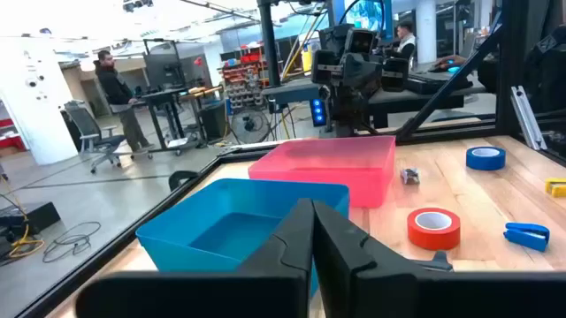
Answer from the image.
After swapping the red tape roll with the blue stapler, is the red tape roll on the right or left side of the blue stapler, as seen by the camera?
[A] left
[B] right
[B] right
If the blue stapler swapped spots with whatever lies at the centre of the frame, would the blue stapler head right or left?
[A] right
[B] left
[B] left
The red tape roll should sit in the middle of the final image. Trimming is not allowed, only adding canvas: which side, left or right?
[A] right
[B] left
[A] right
